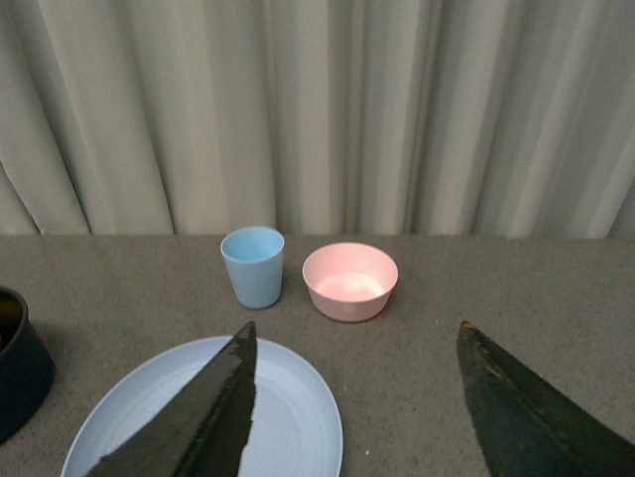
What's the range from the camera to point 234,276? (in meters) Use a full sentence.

The distance between the lens and point 234,276 is 0.475 meters.

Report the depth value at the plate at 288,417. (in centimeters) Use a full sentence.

The plate at 288,417 appears at a camera distance of 36.6 centimeters.

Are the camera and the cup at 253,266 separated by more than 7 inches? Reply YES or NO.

YES

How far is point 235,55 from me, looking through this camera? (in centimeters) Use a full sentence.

The estimated depth of point 235,55 from the camera is 51.2 centimeters.

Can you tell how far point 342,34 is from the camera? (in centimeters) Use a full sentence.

Measured from the camera, point 342,34 is 52.3 centimeters away.

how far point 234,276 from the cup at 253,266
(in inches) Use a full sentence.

Going straight from point 234,276 to the cup at 253,266 covers 1.3 inches.

